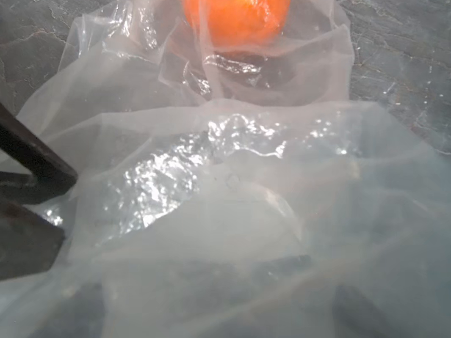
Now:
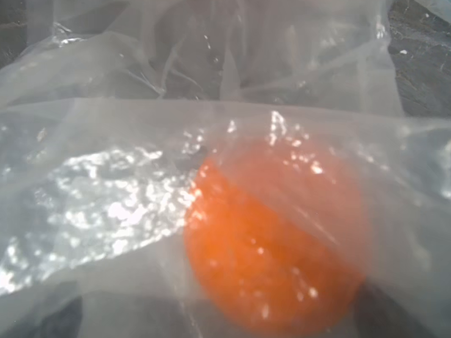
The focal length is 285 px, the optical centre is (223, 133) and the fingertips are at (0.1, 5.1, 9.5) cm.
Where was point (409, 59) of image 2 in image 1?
out of view
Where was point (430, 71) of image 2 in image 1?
[416, 3]
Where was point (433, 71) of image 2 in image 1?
[419, 2]
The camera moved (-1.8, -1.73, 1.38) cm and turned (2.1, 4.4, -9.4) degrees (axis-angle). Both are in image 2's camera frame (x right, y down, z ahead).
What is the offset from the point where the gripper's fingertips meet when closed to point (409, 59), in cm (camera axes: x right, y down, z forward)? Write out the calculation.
In image 1: out of view, so can't triangulate
Depth ≈ 24.2 cm
Right of the camera ≈ 15.9 cm
Down from the camera ≈ -5.9 cm
Offset = (right, down, depth) − fingertips = (15.9, -5.9, 24.2) − (0.1, 5.1, 9.5) = (15.8, -11.0, 14.7) cm
Is that point where the fingertips would close? no
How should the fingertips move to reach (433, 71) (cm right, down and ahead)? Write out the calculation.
In image 1: (419, 2)
Lens distortion: small
Corrected for the turn = (419, 2) rotated by (-2.1, -4.4, 9.4) degrees = (402, 50)
Parallax in x = 402 − 433 = -31 px
Pixels from centre = 402 − 223 = 179 px
Depth = (focal length × move right − pixels from centre × move ahead) ÷ parallax = (285 × (-1.8) − 179 × 1.38) ÷ (-31) = (-513 − 247.02) ÷ (-31) = -760.02 ÷ (-31) = 24.5 cm
Right of the camera ≈ 18.1 cm
Down from the camera ≈ -5.0 cm
Offset = (right, down, depth) − fingertips = (18.1, -5.0, 24.5) − (0.1, 5.1, 9.5) = (18.0, -10.1, 15.0) cm
Is that point where the fingertips would close? no
